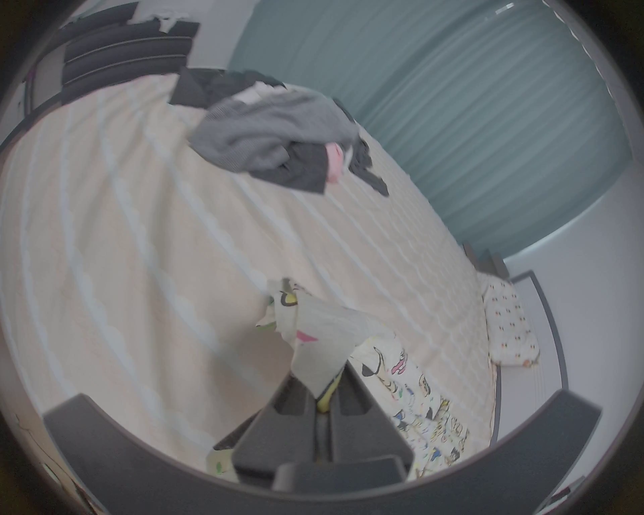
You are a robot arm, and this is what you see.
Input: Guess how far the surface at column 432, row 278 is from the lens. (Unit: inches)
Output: It's 18.0 inches away.
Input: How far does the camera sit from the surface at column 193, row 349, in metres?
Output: Depth: 0.117 metres.
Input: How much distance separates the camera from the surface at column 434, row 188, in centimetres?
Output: 116.2 centimetres.
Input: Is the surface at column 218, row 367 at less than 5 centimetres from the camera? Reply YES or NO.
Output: NO.
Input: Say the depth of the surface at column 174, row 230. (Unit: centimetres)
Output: The camera is 14.6 centimetres from the surface at column 174, row 230.
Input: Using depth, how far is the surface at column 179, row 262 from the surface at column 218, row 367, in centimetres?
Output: About 10.4 centimetres.
